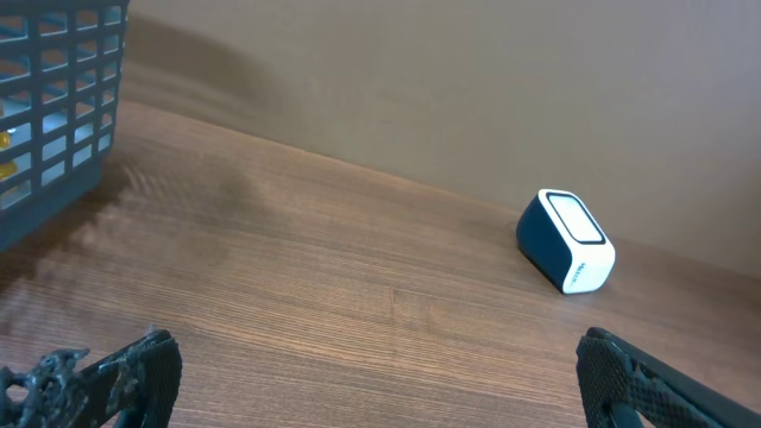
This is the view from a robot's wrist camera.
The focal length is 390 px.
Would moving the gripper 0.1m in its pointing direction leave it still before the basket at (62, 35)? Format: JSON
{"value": true}

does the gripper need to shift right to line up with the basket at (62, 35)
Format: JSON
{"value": false}

